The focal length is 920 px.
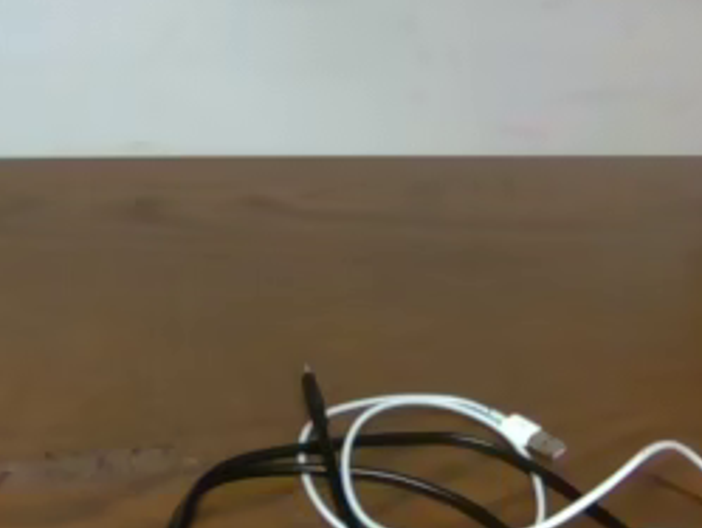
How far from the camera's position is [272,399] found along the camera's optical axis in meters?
0.409

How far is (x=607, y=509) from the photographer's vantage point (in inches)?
14.93

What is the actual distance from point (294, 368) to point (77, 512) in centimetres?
13.8

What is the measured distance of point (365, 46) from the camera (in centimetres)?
66.3

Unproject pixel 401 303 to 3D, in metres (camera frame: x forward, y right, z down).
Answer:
(0.507, 0.026, 0.022)

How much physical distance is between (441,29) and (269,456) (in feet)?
1.328

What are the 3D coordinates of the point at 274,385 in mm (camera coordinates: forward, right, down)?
(419, -36, 56)

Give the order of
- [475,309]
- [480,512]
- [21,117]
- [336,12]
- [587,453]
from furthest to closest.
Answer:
[336,12] > [21,117] > [475,309] > [587,453] > [480,512]

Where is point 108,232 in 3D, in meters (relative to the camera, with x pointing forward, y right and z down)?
(0.526, -0.143, -0.018)

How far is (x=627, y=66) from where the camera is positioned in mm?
747

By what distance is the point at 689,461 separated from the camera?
418 millimetres

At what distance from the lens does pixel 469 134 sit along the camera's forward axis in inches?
28.58

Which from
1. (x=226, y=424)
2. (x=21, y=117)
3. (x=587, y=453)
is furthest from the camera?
(x=21, y=117)

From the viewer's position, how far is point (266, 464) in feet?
1.195

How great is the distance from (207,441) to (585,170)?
45.2cm

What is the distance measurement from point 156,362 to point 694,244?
388mm

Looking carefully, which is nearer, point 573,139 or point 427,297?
point 427,297

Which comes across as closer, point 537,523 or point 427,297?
point 537,523

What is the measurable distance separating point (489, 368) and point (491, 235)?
6.36 inches

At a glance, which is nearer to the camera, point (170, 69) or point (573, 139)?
point (170, 69)

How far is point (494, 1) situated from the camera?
2.242 ft

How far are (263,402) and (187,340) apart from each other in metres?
0.059

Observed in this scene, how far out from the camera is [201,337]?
17.55 inches
